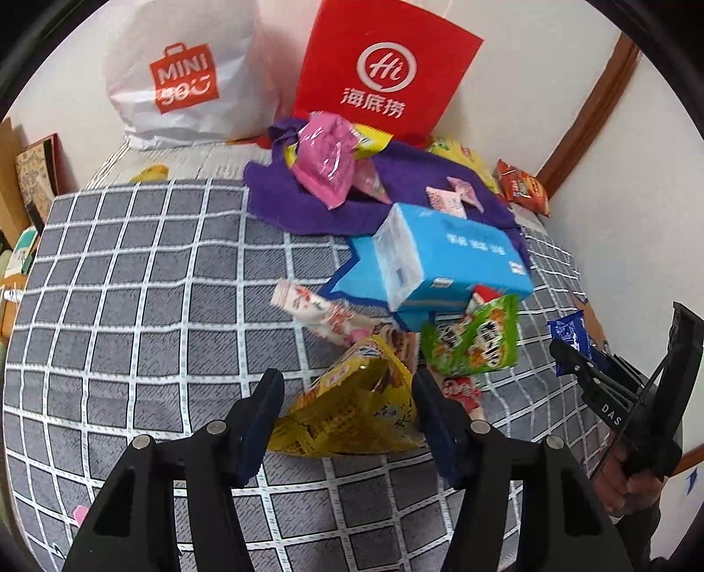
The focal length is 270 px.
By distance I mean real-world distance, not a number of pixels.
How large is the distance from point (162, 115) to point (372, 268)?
13.71 inches

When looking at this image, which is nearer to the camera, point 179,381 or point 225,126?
point 179,381

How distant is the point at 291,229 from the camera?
0.783 feet

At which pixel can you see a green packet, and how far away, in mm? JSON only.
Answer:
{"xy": [473, 339], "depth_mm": 180}

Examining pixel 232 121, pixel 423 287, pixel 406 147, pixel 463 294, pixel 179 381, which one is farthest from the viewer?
pixel 406 147

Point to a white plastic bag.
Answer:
[185,79]

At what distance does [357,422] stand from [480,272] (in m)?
0.176

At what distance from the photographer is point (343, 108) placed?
0.326 meters

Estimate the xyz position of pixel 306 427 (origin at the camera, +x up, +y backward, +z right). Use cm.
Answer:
(-5.3, -11.0, -1.8)

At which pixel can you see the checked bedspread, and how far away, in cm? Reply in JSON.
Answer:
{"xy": [131, 308], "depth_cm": 16.1}

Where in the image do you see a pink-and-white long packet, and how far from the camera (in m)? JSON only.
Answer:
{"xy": [320, 315], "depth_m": 0.171}

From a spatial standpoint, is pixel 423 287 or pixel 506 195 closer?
pixel 423 287

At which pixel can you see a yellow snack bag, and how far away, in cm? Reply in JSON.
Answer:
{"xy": [356, 404], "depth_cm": 9.9}

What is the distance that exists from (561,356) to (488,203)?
0.968 ft

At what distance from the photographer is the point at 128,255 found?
180 millimetres

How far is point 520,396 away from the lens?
0.220m

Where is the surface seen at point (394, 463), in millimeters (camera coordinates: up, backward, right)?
(-108, -160, 32)

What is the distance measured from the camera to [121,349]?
0.471 feet

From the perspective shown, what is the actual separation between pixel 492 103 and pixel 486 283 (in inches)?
20.16

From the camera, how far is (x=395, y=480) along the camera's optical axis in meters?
0.155

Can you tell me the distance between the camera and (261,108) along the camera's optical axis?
29.2cm

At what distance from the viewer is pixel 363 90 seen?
302mm
